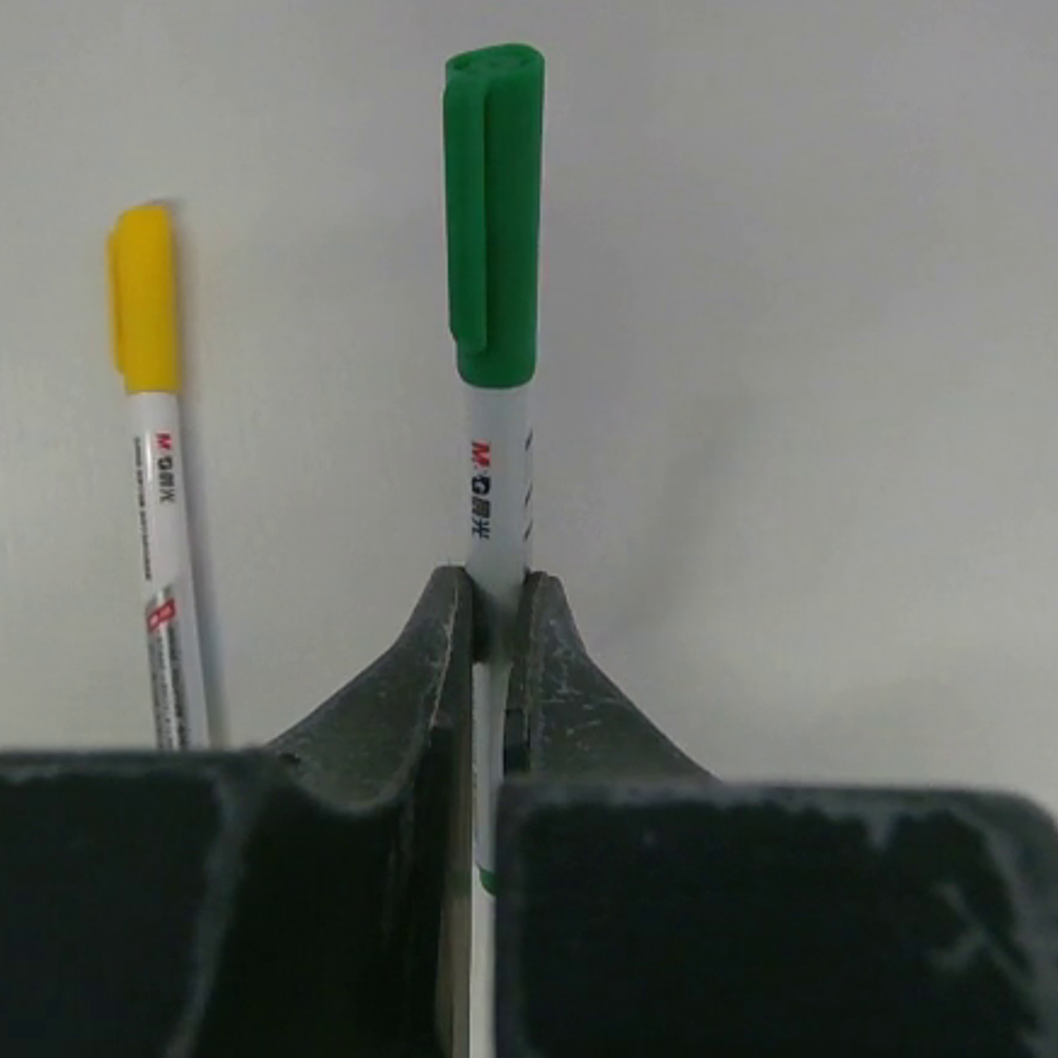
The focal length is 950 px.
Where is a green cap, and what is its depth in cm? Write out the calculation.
Position in the image: (492, 100)
Endpoints: (493, 47), (493, 386)
Apparent size = 386 - 47 = 339 px
True size: about 4.2 cm
Distance from the camera = focal length * true size / apparent size = 950 * 4.2 / 339 = 11.8 cm
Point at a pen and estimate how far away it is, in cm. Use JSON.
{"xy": [144, 282], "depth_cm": 20.9}
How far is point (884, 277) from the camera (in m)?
0.254
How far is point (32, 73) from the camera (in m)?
0.218
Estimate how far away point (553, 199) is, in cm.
23.9
